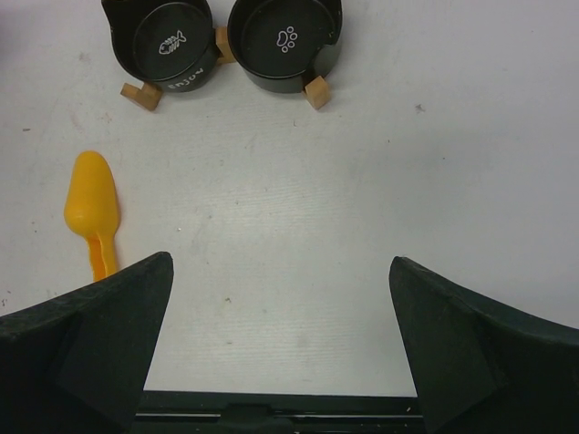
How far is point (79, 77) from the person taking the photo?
485 millimetres

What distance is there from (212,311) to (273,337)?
0.079 m

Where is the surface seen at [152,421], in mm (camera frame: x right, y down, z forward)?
(-165, 247, 430)

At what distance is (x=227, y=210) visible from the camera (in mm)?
434

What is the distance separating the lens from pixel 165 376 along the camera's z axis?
0.431 m

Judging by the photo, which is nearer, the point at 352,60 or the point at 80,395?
the point at 80,395

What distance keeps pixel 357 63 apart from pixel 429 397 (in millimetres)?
395

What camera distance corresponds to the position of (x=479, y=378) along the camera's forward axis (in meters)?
0.081

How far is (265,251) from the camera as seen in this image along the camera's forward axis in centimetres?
42.2

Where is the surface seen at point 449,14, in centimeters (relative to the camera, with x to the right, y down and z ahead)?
(18.4, -23.4, 40.8)

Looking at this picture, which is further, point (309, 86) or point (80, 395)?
point (309, 86)

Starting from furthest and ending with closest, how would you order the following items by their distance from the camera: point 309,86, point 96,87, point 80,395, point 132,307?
1. point 96,87
2. point 309,86
3. point 132,307
4. point 80,395

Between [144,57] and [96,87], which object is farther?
[96,87]

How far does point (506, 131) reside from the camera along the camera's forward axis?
388 mm

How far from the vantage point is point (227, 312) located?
1.392 feet

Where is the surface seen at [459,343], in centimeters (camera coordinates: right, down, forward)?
(4.3, 3.2, 9.0)

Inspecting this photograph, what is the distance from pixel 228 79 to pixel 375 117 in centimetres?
18.8

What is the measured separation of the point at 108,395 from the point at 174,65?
1.385 ft

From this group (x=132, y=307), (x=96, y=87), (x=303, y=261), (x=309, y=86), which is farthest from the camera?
(x=96, y=87)

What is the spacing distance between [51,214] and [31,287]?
0.330 ft

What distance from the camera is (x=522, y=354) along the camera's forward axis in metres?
0.066

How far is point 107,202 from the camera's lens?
1.448ft

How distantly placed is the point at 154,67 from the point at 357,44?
250mm
